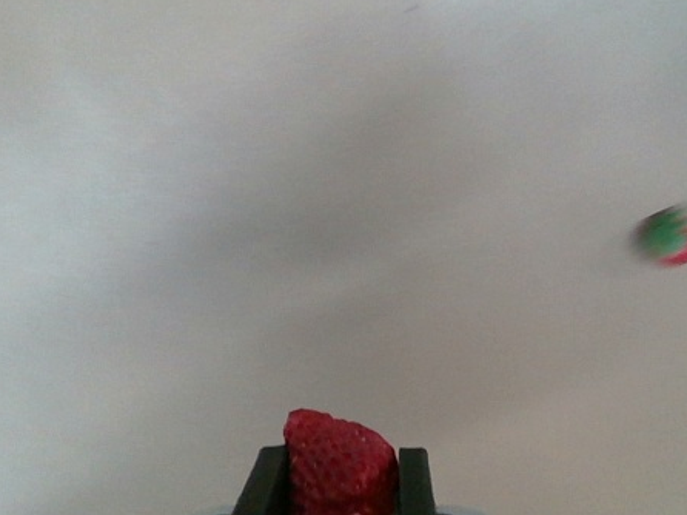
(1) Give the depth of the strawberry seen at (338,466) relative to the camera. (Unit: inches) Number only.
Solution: 5.8
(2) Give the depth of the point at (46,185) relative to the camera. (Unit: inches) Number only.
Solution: 15.9
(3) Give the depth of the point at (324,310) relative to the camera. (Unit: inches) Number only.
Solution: 16.1
